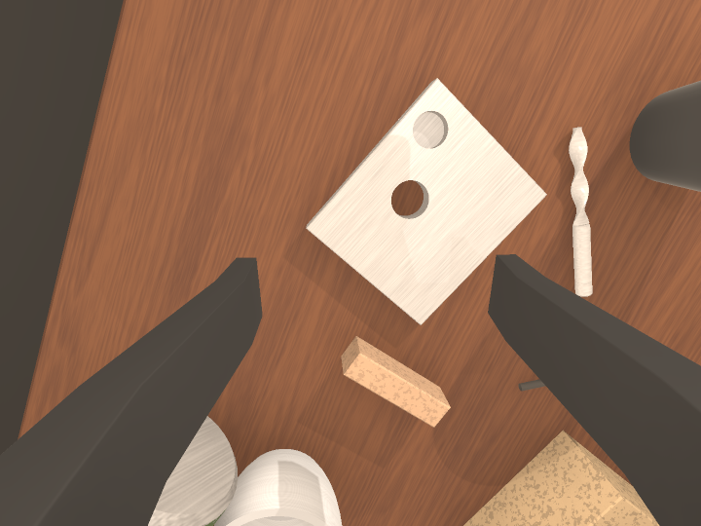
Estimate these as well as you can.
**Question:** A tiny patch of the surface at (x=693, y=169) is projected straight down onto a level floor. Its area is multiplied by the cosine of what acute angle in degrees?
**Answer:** 83°.

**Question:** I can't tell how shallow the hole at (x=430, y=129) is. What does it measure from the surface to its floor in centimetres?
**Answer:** 0.6 cm.

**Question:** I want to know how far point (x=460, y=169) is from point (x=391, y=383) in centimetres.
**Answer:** 11.3 cm.

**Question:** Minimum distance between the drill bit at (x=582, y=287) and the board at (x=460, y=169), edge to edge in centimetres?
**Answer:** 1.6 cm.

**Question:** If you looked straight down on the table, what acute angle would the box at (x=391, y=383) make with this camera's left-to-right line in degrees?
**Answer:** 35°.

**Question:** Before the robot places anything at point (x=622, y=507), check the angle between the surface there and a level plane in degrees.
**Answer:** 0°.

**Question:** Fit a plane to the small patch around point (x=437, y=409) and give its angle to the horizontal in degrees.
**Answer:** 0°.

